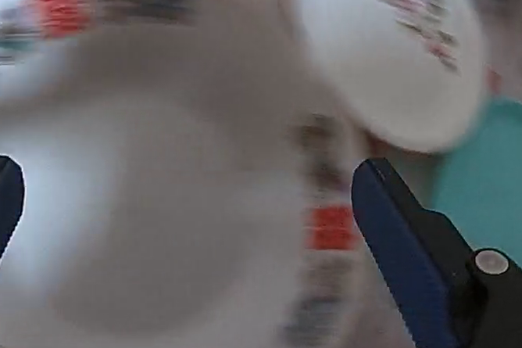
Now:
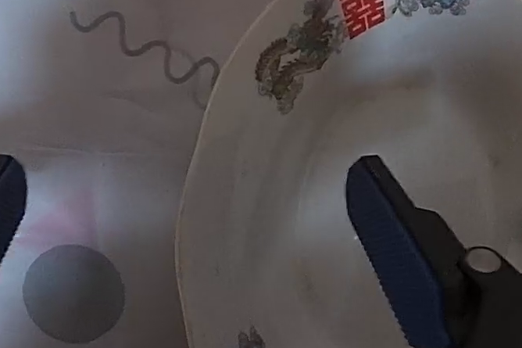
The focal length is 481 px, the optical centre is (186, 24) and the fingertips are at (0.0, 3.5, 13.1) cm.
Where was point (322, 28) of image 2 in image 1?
[15, 31]
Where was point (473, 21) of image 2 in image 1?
[198, 32]
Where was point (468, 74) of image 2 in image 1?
[202, 82]
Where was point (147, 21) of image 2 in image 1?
out of view
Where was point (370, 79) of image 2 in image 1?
[92, 80]
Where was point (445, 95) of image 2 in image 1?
[176, 98]
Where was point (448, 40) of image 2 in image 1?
[173, 48]
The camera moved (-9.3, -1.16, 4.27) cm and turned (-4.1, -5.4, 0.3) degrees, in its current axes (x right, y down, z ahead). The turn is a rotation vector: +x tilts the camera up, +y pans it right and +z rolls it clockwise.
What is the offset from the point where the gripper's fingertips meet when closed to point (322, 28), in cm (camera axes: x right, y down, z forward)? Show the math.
Same point in image 1: (15, 31)
Lens distortion: small
Corrected for the turn = (15, 31) rotated by (4.1, 5.4, -0.3) degrees = (64, -2)
Disparity in x = 64 - 322 = -258 px
Pixels from centre = 64 - 186 = -122 px
Depth = (focal length * move right - pixels from centre * move ahead) / disparity = (481 * (-9.3) - (-122) * 4.27) / (-258) = (-4473.3 - (-520.94)) / (-258) = -3952.36 / (-258) = 15.3 cm
Right of the camera: about 4.5 cm
Down from the camera: about 0.1 cm
Offset = (right, down, depth) - fingertips = (4.5, 0.1, 15.3) - (0.0, 3.5, 13.1) = (4.5, -3.4, 2.2) cm
If I closed now, would that point be between the fingertips? no
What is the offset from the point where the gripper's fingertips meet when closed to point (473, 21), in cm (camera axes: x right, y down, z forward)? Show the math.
Same point in image 1: (198, 32)
Lens distortion: too large to triangulate
Estimated depth: about 17.4 cm
Right of the camera: about 11.9 cm
Down from the camera: about -0.1 cm
Offset = (right, down, depth) - fingertips = (11.9, -0.1, 17.4) - (0.0, 3.5, 13.1) = (11.9, -3.6, 4.3) cm
If I closed now, would that point be between the fingertips? no
